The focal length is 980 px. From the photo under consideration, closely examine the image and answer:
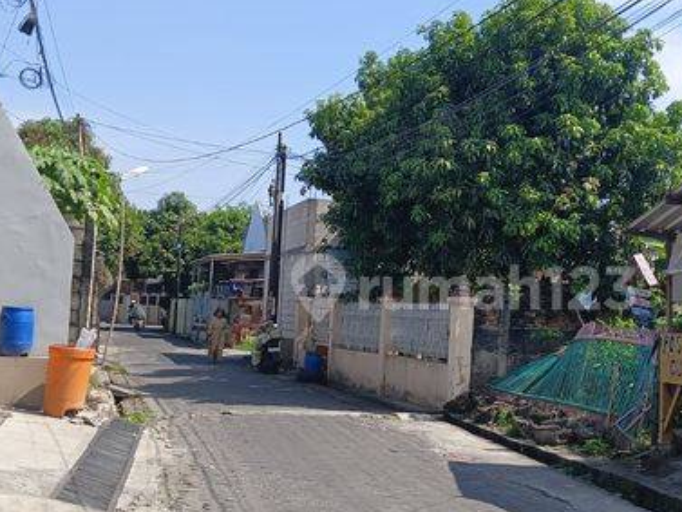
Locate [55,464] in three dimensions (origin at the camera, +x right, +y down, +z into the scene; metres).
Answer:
(-2.69, 1.98, 9.66)

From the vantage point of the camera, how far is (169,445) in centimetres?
1249

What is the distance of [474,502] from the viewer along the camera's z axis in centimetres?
897

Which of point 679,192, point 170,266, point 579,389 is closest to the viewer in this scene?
point 679,192

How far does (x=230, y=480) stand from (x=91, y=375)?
16.5 ft

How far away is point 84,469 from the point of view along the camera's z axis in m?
9.77

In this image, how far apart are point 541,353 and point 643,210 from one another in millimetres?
3998

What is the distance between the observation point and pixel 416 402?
58.1 ft

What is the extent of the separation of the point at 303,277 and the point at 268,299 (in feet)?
20.8

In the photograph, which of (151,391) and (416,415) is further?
(151,391)

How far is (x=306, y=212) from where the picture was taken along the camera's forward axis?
3180 cm

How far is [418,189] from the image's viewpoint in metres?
17.7

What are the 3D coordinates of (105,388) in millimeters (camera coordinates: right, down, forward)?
(-3703, 2107, 16111)

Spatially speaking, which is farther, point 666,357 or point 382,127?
point 382,127

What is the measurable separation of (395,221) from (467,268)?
88.9 inches

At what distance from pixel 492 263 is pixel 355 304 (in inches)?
190

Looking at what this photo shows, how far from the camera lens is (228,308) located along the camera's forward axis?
43.4 meters

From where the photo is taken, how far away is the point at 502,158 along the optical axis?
1714 cm

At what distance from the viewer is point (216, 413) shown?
15960 millimetres

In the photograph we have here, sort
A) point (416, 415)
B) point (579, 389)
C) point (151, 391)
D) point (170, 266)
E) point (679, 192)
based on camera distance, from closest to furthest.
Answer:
point (679, 192) → point (579, 389) → point (416, 415) → point (151, 391) → point (170, 266)

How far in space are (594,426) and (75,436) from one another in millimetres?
6266

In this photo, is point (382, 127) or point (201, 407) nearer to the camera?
point (201, 407)

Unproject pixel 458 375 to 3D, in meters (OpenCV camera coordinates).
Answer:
(1.97, 2.01, 16.33)
